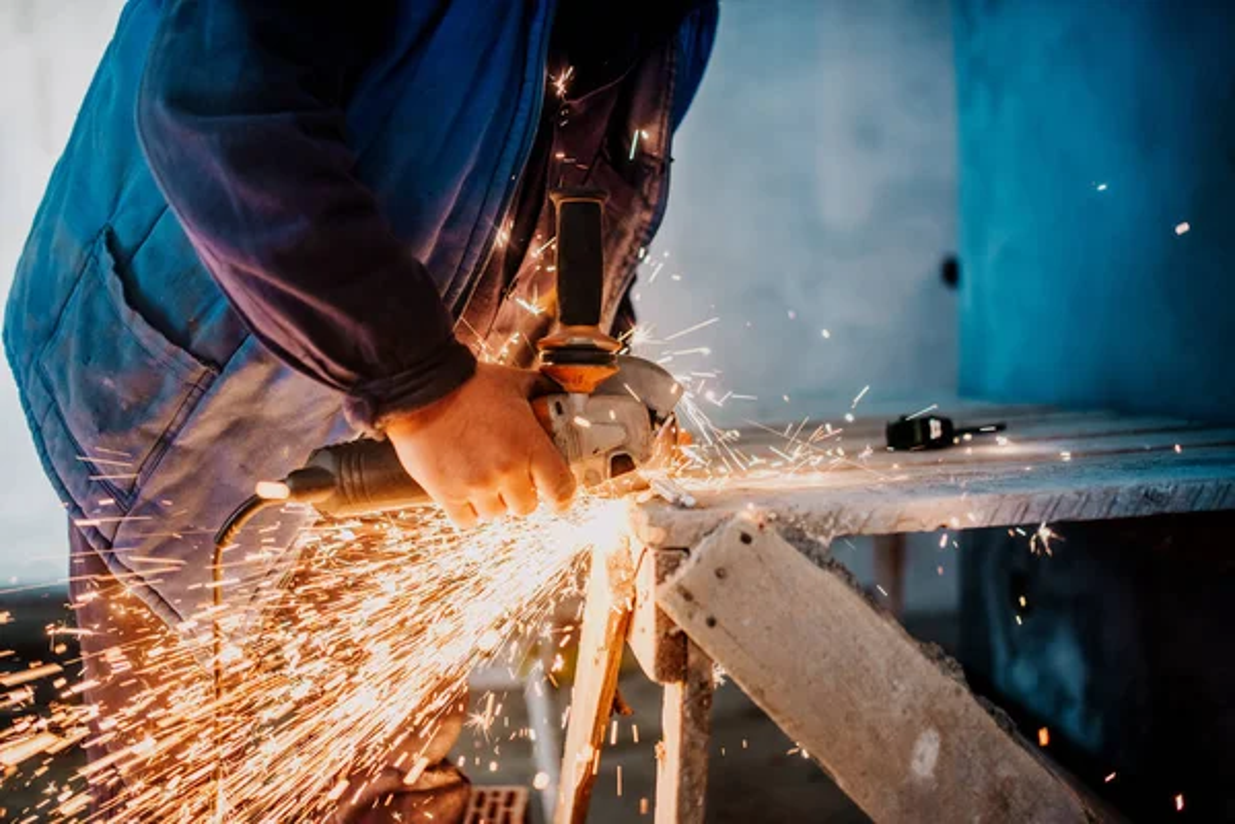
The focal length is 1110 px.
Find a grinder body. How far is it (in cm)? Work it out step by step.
Position in the image: (392, 489)
Opposite edges: (289, 489), (651, 427)
Size in pixels = sqrt((651 - 289)**2 + (489 - 427)**2) = 367 px
Actual size ~ 26.0 cm
Distance from the camera = focal length * actual size / size in pixels = 1110 * 26.0 / 367 = 78.6 cm
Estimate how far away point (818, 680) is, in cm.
68.0
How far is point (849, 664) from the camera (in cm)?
68.1
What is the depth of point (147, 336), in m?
0.838
